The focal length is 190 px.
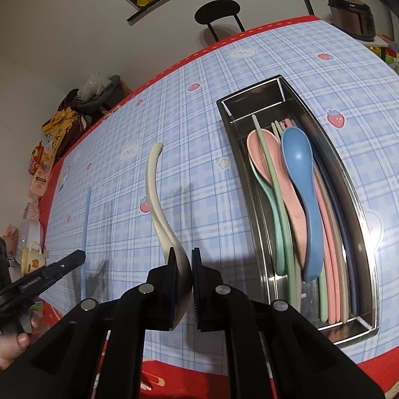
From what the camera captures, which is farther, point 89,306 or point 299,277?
point 299,277

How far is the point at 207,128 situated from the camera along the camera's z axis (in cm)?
27.0

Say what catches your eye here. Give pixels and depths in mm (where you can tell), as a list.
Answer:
- rice cooker (351, 18)
- blue spoon (303, 184): 155 mm
- small yellow cup (31, 261): 405 mm
- cream spoon (154, 191)
- steel tray (233, 147): 186 mm
- pink spoon (274, 148): 182 mm

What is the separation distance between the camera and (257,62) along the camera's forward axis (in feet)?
0.887

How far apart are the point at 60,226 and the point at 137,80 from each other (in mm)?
1095

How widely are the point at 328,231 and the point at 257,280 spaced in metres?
0.082

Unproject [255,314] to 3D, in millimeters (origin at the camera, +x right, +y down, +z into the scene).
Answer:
(25, 48, 67)

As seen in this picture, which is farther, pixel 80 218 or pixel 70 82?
pixel 70 82

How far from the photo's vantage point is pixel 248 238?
188 millimetres

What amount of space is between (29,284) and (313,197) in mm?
287

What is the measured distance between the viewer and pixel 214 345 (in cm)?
15.8

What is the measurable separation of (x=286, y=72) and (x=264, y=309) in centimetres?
31.9

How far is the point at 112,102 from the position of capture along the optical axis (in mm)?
1103

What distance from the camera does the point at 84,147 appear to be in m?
0.554

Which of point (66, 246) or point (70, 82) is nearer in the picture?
point (66, 246)

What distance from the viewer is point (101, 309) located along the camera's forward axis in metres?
0.062

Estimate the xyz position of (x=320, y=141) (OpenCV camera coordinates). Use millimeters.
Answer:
(117, -56, 149)

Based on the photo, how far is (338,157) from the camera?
4.97 inches
